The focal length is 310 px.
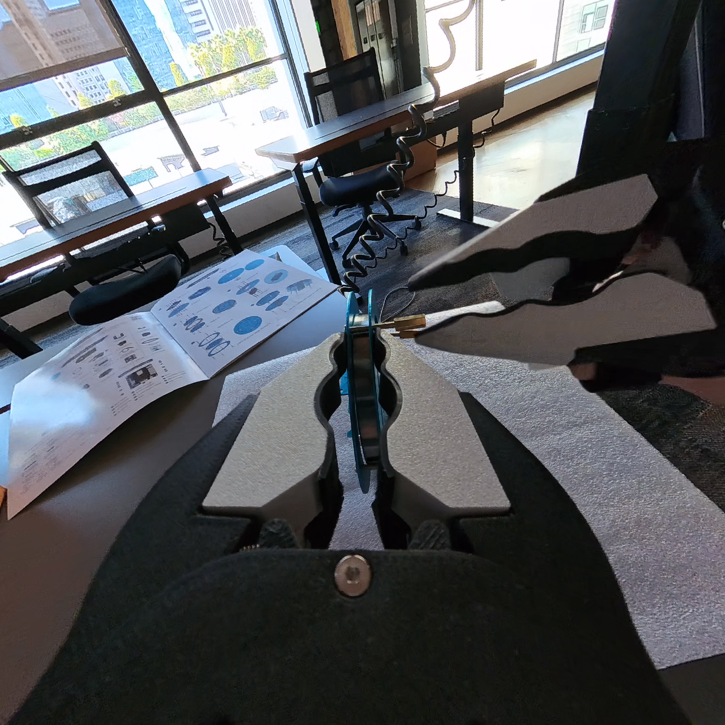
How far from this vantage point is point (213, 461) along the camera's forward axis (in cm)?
7.4

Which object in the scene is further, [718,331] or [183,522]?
[718,331]

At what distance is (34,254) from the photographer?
0.977 m

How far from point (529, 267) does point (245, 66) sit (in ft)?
12.091

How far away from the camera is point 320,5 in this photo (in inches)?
99.09

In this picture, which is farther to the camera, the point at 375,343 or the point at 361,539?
the point at 361,539

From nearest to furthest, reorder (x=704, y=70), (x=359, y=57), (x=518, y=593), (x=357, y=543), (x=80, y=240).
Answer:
1. (x=518, y=593)
2. (x=357, y=543)
3. (x=704, y=70)
4. (x=80, y=240)
5. (x=359, y=57)

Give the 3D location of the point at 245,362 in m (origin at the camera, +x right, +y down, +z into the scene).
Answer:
(-0.138, 0.000, 0.361)

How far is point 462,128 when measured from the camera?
1744mm

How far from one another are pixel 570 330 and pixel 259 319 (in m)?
0.378

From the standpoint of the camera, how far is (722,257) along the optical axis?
104mm

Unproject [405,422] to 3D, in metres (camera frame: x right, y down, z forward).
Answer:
(0.012, 0.017, 0.084)

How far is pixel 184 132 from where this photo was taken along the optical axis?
8.744 ft

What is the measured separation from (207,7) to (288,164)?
2.298 meters

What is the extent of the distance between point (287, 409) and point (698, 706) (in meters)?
0.192

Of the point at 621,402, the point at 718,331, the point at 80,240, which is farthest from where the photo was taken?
the point at 80,240

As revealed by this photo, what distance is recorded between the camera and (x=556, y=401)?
0.721ft

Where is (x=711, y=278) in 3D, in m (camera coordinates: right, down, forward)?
(0.121, -0.029, 0.106)

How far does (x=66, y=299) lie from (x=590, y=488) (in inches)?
144.43

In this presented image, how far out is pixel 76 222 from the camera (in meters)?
1.303

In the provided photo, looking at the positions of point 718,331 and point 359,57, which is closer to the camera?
point 718,331

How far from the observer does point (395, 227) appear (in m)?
2.351

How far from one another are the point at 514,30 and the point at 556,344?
5.189m
